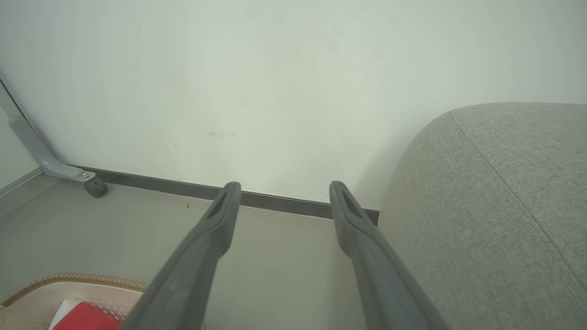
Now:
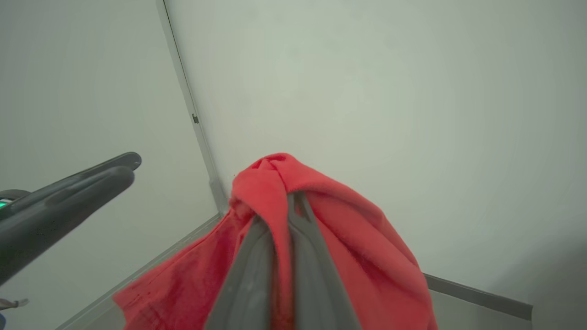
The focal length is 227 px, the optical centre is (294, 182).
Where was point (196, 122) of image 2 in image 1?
out of view
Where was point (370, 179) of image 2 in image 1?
[200, 73]
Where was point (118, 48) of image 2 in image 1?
out of view
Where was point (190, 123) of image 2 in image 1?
out of view
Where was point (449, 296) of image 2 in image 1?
[307, 213]
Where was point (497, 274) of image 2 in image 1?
[345, 179]
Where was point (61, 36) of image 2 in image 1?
out of view
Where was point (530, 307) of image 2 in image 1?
[377, 210]
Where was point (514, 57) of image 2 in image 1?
out of view
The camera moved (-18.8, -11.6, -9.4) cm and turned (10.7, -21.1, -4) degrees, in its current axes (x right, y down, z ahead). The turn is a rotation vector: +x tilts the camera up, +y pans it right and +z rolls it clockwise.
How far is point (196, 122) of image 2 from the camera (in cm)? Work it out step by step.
Match in image 1: out of view, so can't triangulate
Depth by eye: about 84.6 cm
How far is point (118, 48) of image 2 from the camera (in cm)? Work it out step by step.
Match in image 1: out of view, so can't triangulate
Depth by eye: about 62.1 cm
